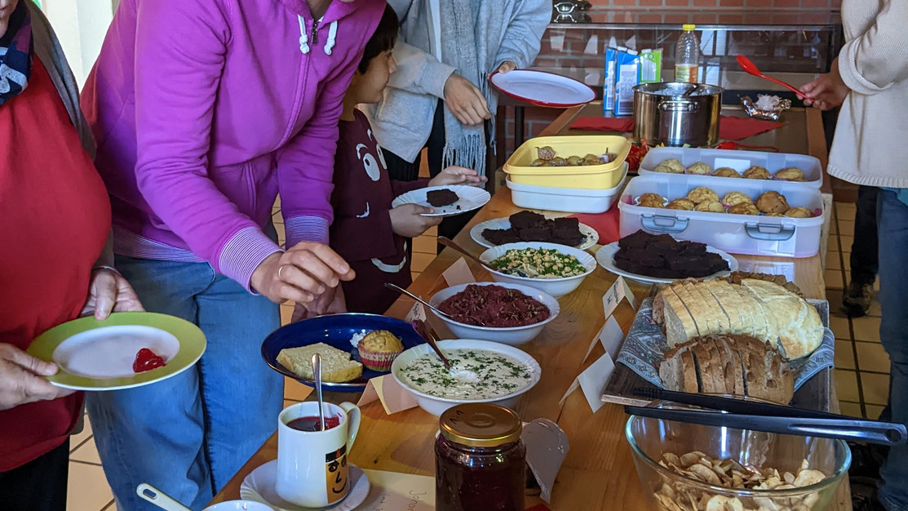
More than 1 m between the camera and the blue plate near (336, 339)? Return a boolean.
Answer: True
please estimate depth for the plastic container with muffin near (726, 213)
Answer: 2.51 m
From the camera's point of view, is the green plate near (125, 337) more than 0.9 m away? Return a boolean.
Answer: True
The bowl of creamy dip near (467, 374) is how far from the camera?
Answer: 1.92 m
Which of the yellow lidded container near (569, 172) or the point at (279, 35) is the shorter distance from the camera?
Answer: The point at (279, 35)
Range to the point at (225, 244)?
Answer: 2.08 m
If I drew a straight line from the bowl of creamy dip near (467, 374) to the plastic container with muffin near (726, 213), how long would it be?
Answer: 0.81 m
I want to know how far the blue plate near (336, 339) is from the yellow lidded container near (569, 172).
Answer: 0.86 m
